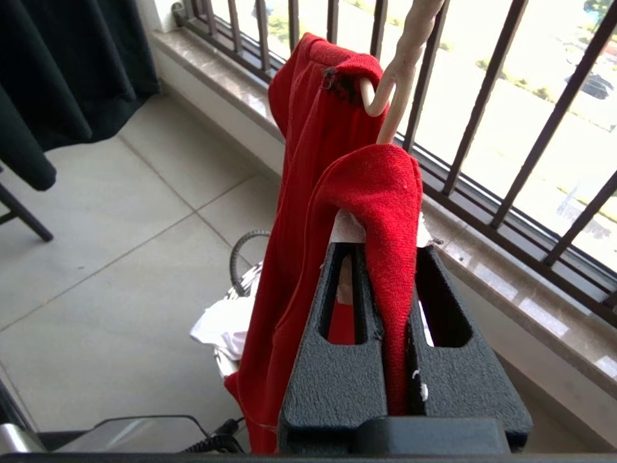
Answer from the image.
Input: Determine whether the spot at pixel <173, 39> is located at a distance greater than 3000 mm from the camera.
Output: No
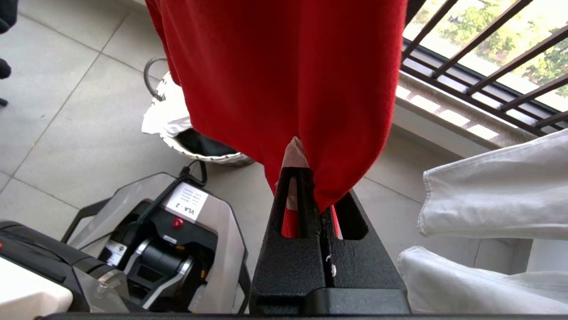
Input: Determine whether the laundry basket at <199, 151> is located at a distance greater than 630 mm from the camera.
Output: Yes
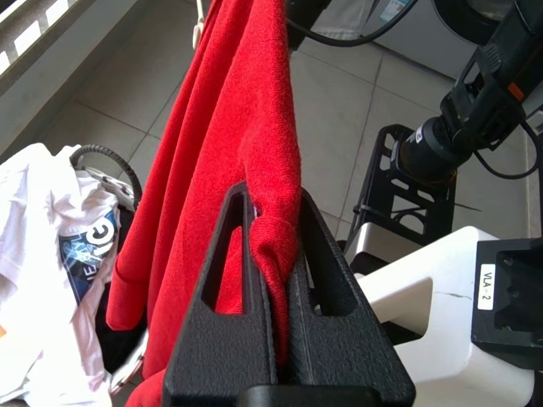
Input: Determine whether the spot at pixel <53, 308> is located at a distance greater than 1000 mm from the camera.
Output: No
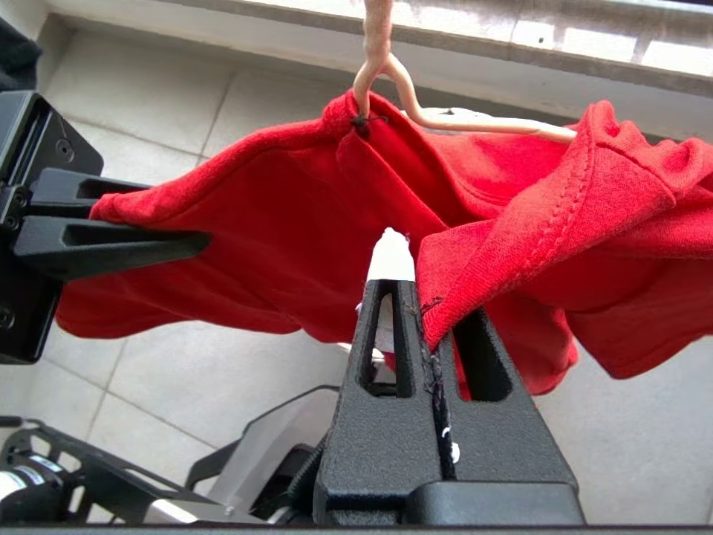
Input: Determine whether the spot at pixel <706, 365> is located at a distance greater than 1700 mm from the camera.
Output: No
